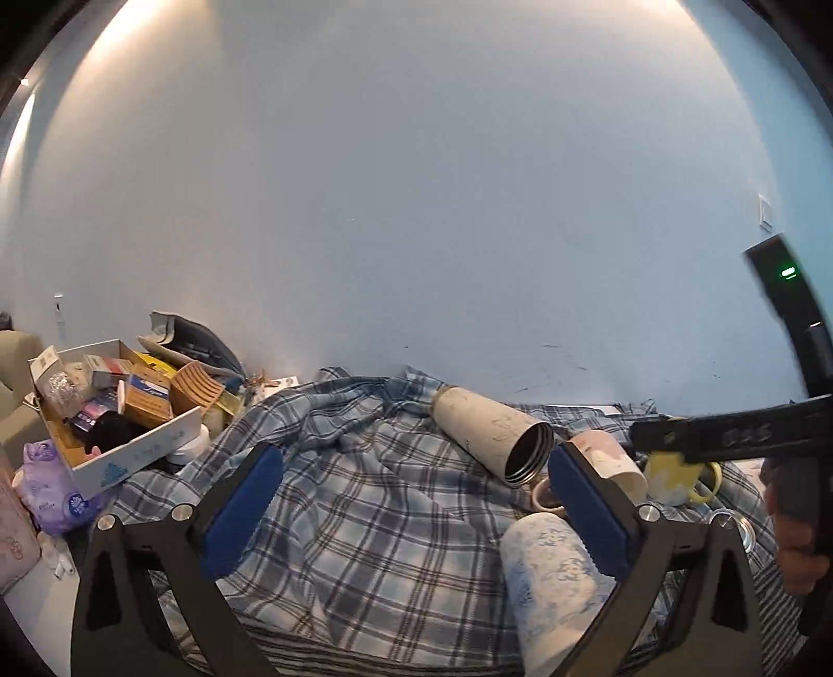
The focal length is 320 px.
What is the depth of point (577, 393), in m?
0.562
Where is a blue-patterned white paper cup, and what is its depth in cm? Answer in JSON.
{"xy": [554, 588], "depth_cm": 14.5}
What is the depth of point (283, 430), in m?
0.323
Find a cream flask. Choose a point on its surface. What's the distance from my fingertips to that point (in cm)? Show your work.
Where the fingertips would meet: at (415, 435), depth: about 13.1 cm
Cream flask: at (494, 432), depth: about 34.1 cm
Ahead = object depth - fingertip depth = 34.1 - 13.1 = 21.0 cm
Right of the fingertips: about 8.7 cm
Down from the fingertips: about 5.5 cm
Straight-line distance = sqrt(ahead^2 + right^2 + down^2) = sqrt(21.0^2 + 8.7^2 + 5.5^2) = 23.4 cm
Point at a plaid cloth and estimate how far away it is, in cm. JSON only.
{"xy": [365, 511], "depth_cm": 29.2}
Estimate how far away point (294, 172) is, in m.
0.460
